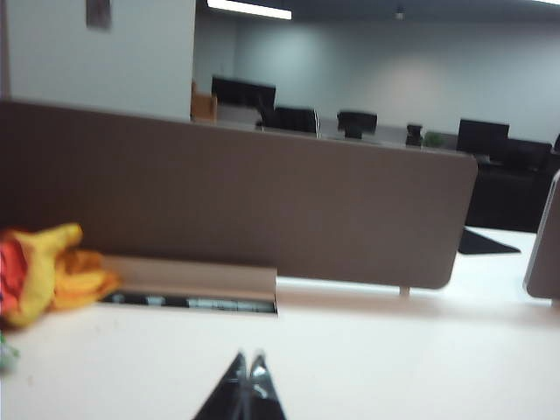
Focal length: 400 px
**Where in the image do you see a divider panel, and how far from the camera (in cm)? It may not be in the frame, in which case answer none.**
(237, 206), 84.7 cm

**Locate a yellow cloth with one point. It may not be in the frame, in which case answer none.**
(52, 272)

